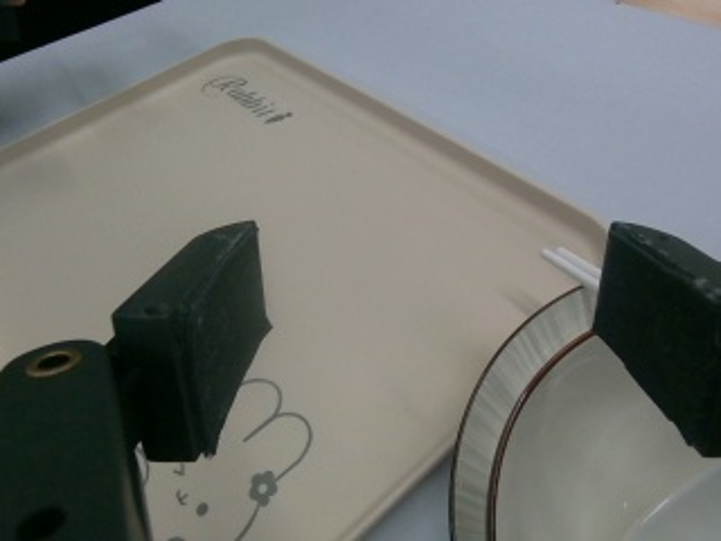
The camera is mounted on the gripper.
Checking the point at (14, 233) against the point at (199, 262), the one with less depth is the point at (199, 262).
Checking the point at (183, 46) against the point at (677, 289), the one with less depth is the point at (677, 289).
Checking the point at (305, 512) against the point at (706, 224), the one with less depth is the point at (305, 512).
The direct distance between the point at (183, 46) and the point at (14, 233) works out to 25.2 cm.
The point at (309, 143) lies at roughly 32.3 cm from the camera.
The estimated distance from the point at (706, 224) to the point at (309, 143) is 23.2 cm.
